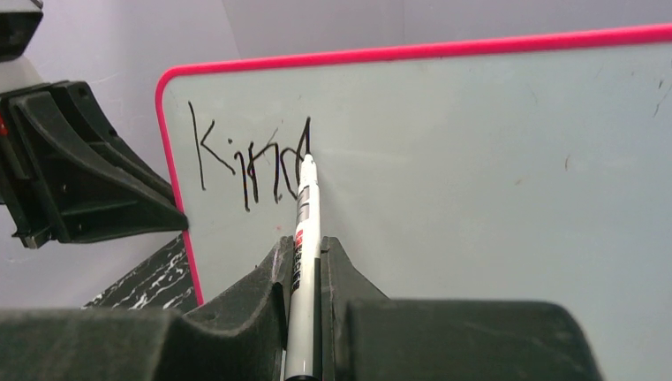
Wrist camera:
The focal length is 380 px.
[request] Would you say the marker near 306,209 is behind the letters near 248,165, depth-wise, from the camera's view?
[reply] No
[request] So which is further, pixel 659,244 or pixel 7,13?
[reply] pixel 7,13
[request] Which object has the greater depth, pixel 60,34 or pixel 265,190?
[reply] pixel 60,34
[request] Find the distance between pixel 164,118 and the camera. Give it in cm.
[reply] 24.1
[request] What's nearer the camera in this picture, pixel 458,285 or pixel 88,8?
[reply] pixel 458,285
